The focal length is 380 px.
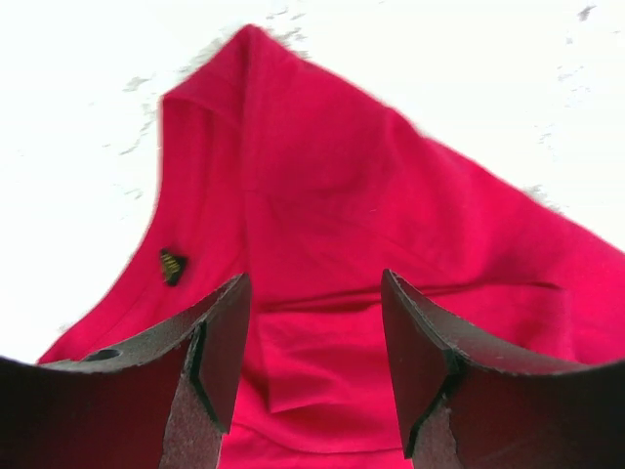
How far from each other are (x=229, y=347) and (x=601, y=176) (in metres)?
0.23

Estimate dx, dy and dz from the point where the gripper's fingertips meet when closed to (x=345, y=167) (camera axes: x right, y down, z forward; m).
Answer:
(0.015, -0.053, 0.046)

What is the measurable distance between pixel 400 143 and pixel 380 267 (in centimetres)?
6.6

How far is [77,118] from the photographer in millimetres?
183

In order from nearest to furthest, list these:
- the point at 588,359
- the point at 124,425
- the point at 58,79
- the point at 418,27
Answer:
the point at 124,425 → the point at 58,79 → the point at 418,27 → the point at 588,359

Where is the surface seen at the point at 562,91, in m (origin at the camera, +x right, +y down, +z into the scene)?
(0.139, -0.082, 0.216)

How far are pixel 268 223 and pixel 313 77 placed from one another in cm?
7.6

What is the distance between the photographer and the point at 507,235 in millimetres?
215

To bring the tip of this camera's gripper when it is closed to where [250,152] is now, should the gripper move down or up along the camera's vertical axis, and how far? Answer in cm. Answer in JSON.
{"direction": "up", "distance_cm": 5.9}

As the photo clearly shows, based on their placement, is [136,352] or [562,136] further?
[562,136]

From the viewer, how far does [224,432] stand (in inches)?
4.38

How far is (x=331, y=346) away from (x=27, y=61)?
0.20 meters

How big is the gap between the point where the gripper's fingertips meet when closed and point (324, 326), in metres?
0.06

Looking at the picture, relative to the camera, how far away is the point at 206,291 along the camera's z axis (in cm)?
19.5

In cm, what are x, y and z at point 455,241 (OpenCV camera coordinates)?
(7.3, 0.3, 20.4)

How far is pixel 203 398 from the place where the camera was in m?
0.09

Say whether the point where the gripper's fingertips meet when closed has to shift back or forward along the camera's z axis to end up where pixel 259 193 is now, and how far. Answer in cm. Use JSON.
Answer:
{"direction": "forward", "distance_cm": 4.1}

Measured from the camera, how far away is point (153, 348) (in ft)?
0.26

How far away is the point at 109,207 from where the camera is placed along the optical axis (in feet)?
0.62

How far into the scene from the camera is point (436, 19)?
0.660ft

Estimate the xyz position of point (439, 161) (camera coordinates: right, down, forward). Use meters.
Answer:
(0.063, -0.038, 0.198)

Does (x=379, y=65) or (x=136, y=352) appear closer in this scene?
(x=136, y=352)

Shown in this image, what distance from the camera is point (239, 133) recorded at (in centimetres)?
18.6

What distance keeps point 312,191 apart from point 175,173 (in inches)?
2.70

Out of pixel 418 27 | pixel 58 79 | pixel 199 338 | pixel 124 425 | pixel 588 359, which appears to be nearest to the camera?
pixel 124 425

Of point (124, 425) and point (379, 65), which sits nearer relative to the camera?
point (124, 425)
